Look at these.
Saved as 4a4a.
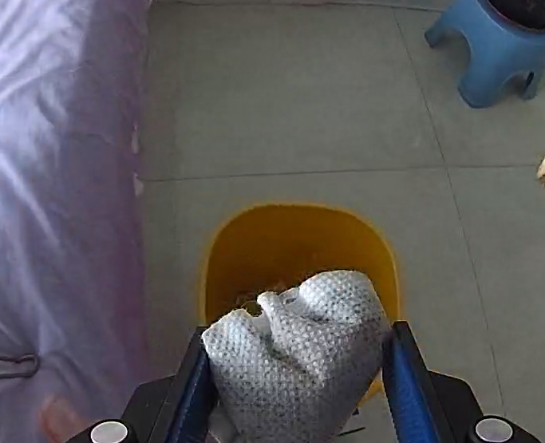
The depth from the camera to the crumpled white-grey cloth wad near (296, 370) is 100 millimeters.
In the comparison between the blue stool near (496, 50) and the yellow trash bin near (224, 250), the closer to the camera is the yellow trash bin.
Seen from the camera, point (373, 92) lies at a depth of 1101 millimeters.
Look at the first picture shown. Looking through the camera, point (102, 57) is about 483 millimeters away.
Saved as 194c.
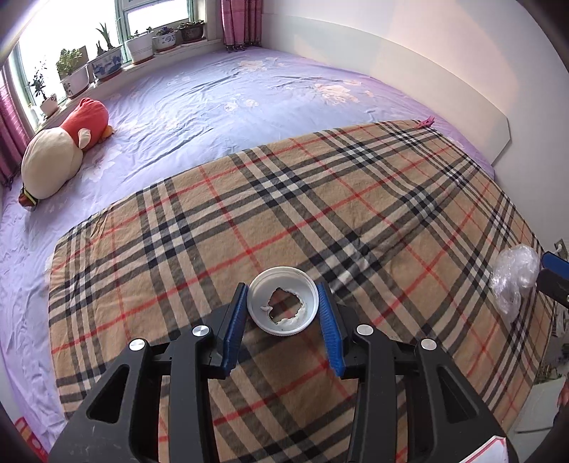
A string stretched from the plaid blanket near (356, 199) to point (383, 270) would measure 65 millimeters.
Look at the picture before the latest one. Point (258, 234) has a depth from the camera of 578 millimeters.
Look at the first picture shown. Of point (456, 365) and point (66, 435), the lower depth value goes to point (66, 435).
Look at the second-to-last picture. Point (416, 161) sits 1028 millimeters from the camera.
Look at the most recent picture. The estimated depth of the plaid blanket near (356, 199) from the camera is 173 millimeters.
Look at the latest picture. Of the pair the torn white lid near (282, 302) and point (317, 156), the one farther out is point (317, 156).
